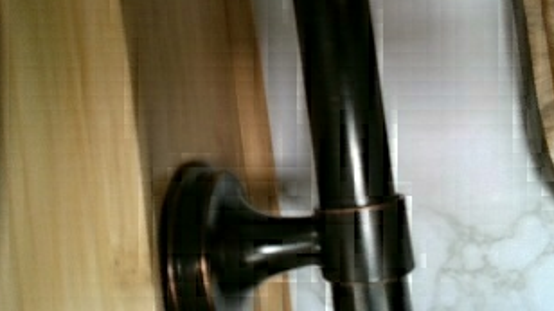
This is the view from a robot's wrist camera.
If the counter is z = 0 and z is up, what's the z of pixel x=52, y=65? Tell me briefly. It's 13.0 cm up.
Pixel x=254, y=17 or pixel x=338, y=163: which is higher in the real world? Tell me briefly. It's pixel x=338, y=163.
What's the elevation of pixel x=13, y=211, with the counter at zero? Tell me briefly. Its height is 13.1 cm.
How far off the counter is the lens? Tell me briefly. It's 23.5 cm up.
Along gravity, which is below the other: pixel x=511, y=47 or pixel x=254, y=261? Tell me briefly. It's pixel x=511, y=47.
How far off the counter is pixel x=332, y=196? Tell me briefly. It's 8.9 cm up.
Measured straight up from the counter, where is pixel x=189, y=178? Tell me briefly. It's 9.3 cm up.
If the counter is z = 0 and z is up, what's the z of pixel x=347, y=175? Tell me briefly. It's 9.0 cm up.
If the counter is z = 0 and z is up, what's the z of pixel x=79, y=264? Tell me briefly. Its height is 13.1 cm.
